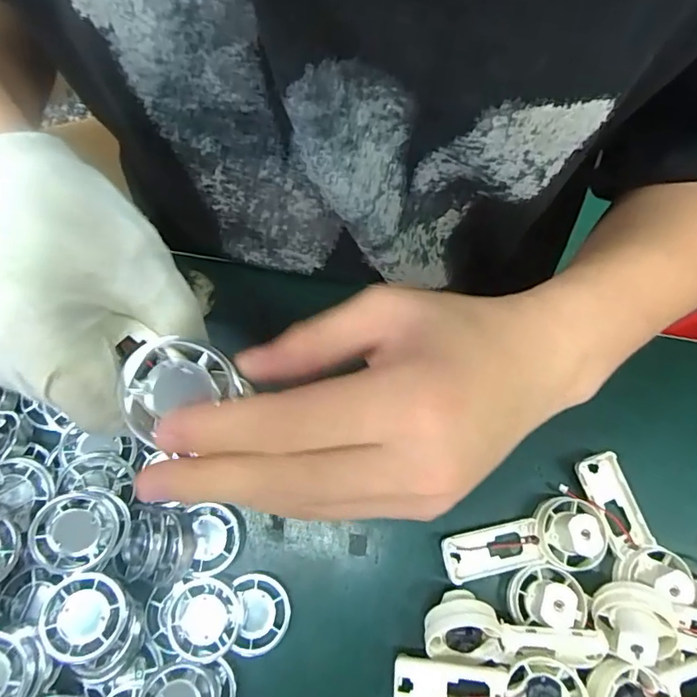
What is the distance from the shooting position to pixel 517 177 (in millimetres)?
234

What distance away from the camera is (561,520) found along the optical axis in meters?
0.282

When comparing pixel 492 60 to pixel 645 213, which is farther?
pixel 645 213

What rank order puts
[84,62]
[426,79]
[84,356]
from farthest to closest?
[84,62] → [426,79] → [84,356]

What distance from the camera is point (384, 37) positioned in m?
0.180

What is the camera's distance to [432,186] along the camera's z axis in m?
0.272

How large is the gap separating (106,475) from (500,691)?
0.230 metres

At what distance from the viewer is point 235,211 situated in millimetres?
293

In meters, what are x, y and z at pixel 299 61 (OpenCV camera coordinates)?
(-0.018, -0.106, 0.184)

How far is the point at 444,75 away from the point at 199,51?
0.096 meters

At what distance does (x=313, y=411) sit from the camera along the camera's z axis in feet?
0.483

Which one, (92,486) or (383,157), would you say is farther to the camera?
(92,486)

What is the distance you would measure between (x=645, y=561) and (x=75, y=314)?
1.021ft

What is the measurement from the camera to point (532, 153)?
0.725 ft

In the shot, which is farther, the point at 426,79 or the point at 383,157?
the point at 383,157

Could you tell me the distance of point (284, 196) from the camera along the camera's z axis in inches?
11.03

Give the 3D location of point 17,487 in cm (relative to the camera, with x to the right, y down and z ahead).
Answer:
(-17.7, 7.4, 26.8)

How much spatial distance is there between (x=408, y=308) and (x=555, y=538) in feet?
0.608

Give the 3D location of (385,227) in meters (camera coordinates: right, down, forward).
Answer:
(0.020, -0.064, 0.265)

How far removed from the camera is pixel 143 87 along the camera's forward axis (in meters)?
0.217

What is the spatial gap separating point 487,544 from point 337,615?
0.304 feet

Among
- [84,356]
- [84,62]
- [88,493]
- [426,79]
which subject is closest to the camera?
[84,356]

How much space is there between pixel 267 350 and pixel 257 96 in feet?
0.388
